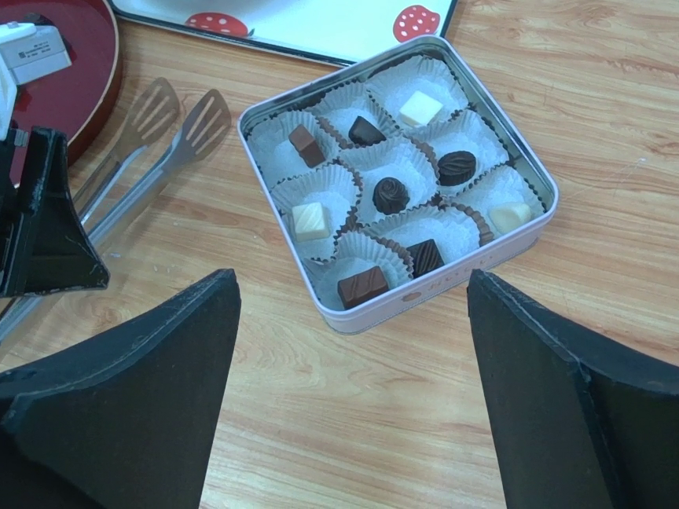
Which side of the image centre has room free of the red plate @ (65, 101), right or left?
=> right
If this photo were printed and then turned round through a full circle, which side would the red plate @ (65, 101) be on, right or left?
=> left
